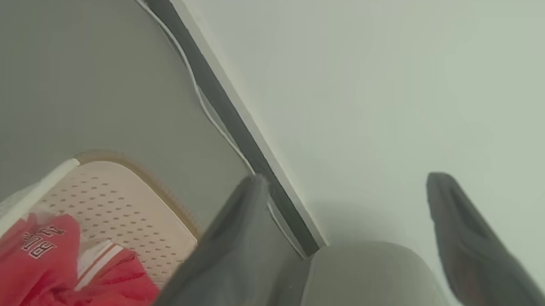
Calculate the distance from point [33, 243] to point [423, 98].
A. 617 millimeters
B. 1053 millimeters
A
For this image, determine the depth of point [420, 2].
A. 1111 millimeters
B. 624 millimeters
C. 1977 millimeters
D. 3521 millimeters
B
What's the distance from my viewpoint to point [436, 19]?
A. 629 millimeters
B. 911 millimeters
A
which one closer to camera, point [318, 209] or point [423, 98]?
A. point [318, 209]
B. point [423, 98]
B
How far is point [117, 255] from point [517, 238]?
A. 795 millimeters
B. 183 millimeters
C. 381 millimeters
A
